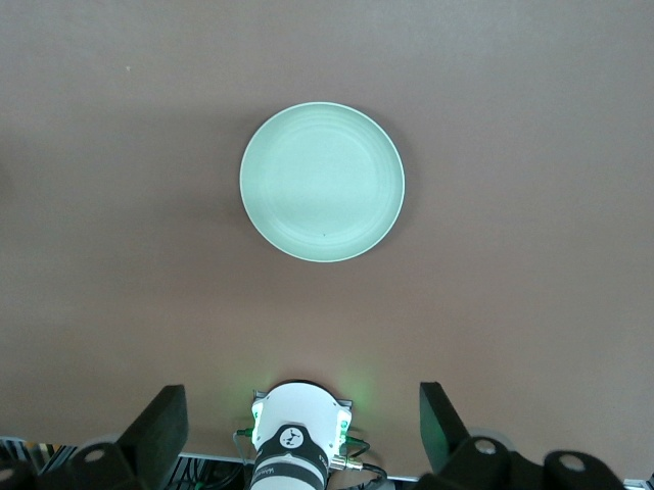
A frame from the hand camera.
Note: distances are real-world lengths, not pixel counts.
> what is distance between the point at (483, 210) and the point at (406, 252)
Around 12.4 cm, point to point.
> If I'm looking through this camera, how far away is the point at (406, 252)?
Maybe 59.3 cm.
> Tell me how far into the scene the point at (532, 276) sits, measured from the camera.
About 59.1 cm.
> Checking: how far is the point at (262, 257) from the point at (468, 125)?
Just about 35.1 cm.
> How much is the distance from the point at (205, 434) to the point at (532, 276)?
My estimate is 68.9 cm.
> Find the depth of the point at (205, 434).
I'd estimate 80.5 cm.
> Which has the lower depth value, the point at (262, 257) or the point at (468, 125)?
Should be the point at (468, 125).
